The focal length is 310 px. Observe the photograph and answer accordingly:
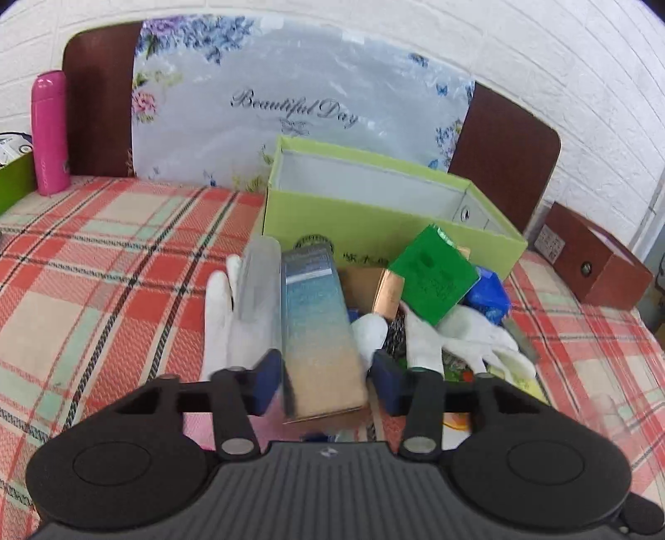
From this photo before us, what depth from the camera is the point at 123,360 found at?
18.4cm

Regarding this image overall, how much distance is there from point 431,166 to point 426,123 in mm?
68

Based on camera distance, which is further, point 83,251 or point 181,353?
point 83,251

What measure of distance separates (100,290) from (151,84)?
30.1 centimetres

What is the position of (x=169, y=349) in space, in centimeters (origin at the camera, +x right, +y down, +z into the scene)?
(-11.7, 5.1, 20.4)

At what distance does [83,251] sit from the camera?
248 millimetres

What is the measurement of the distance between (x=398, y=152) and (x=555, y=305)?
336 mm

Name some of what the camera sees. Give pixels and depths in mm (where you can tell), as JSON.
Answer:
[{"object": "clear cup", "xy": [259, 282]}, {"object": "brown box", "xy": [594, 257]}, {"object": "blue-to-tan gradient", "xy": [318, 328], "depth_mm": 161}, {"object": "open light-green cardboard box", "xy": [374, 216], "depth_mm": 257}, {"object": "pink bottle", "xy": [50, 133]}]

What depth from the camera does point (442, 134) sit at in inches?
15.54

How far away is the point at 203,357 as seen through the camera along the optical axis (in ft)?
0.682

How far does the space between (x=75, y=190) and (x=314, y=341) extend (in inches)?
17.67

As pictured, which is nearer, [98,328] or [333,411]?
[333,411]

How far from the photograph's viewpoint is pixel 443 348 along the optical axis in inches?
8.38

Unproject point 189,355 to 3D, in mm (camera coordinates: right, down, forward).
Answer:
(-101, 55, 205)

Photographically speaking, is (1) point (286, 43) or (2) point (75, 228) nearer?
(2) point (75, 228)

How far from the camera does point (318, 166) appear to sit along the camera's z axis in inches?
14.87

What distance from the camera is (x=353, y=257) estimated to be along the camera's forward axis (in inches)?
11.35

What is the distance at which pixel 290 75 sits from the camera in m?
0.338
